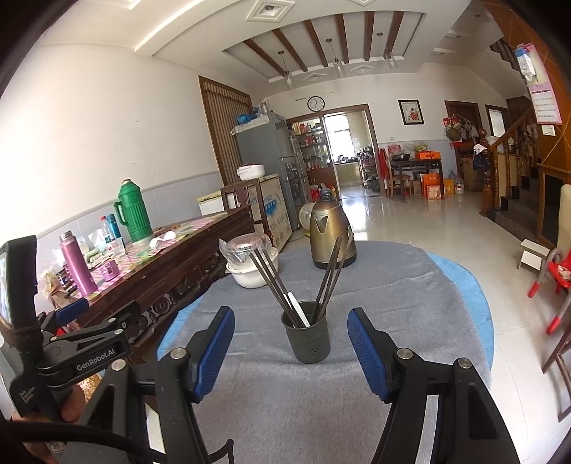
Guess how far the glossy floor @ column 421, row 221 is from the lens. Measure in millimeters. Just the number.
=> 2425
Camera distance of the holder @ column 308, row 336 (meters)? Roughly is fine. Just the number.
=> 0.34
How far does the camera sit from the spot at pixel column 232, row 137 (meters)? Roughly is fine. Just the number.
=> 2.76
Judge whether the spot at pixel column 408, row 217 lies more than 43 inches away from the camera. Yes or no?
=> Yes
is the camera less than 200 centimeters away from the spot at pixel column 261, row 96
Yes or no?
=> No
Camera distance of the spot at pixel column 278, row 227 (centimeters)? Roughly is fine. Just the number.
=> 254
